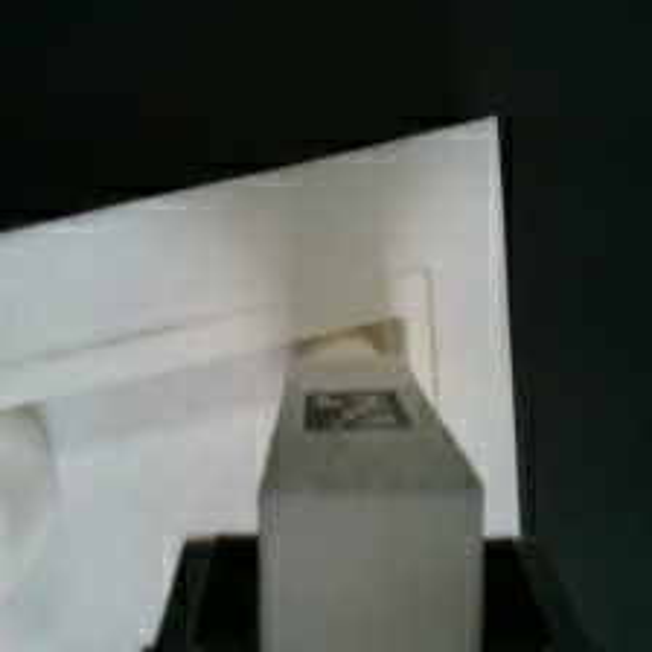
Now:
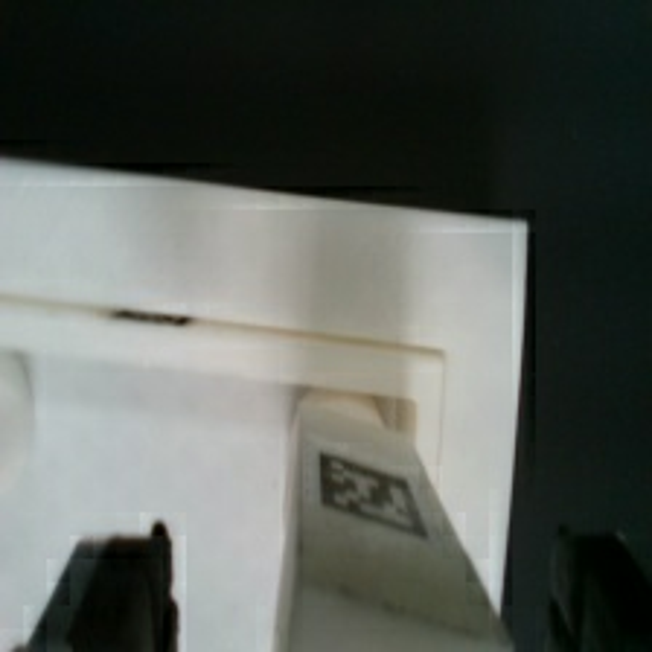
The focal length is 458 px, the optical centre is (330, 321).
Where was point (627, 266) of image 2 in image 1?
[602, 122]
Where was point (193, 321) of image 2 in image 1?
[186, 322]
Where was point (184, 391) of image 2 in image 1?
[191, 396]
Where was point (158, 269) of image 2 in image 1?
[149, 285]
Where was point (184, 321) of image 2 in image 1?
[178, 325]
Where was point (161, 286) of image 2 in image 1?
[154, 300]
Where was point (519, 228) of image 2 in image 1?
[485, 121]
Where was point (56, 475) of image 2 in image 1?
[83, 516]
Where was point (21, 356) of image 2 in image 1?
[38, 416]
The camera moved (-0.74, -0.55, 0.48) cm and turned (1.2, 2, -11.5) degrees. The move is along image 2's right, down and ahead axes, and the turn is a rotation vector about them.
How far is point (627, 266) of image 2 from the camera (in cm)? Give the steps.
Match in image 1: (602, 122)
Lens distortion: small, but non-square pixels can throw off triangulation
Depth by eye: about 14.9 cm
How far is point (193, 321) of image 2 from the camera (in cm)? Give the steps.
Match in image 1: (186, 322)
Lens distortion: small
Corrected for the turn = (186, 322) rotated by (-1.2, -2, 11.5) degrees = (170, 301)
Shift in x = 170 - 193 = -23 px
Pixels from centre = 170 - 330 = -160 px
Depth = (focal length * move right - pixels from centre * move ahead) / shift = (458 * (-0.74) - (-160) * 0.48) / (-23) = (-338.92 - (-76.8)) / (-23) = -262.12 / (-23) = 11.4 cm
